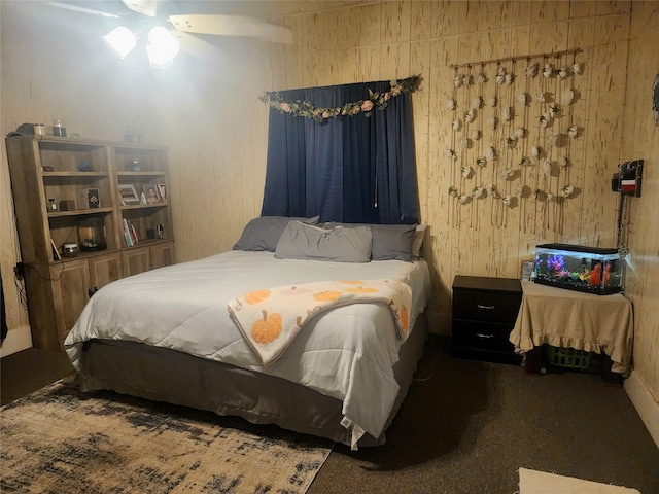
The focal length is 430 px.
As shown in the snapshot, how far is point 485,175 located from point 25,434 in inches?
130

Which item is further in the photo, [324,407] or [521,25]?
[521,25]

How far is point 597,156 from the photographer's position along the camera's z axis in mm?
2982

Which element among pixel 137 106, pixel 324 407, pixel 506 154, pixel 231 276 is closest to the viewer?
pixel 324 407

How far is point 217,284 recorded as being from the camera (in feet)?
8.21

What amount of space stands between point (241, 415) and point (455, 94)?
8.90ft

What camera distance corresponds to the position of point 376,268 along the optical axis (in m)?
2.94

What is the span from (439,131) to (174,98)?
266cm

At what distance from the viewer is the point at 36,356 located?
321 centimetres

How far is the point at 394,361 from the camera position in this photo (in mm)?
2078

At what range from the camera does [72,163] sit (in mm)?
3670

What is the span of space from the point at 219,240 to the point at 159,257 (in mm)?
615

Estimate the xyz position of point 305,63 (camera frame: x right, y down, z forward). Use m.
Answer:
(-0.21, -1.60, 3.75)

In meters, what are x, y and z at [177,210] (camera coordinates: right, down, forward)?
(-1.58, -0.38, 4.48)

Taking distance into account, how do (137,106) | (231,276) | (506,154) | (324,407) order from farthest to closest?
(137,106)
(506,154)
(231,276)
(324,407)

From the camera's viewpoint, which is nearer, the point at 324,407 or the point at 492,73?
the point at 324,407

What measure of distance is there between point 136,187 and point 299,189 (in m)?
1.76

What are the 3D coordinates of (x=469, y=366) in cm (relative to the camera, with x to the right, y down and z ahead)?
(94, 81, 290)

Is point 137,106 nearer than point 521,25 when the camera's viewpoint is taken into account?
No

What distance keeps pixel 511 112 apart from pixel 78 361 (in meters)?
3.35

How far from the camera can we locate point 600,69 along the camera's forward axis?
291 centimetres

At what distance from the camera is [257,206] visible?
4.11 m

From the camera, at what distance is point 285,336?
197 cm
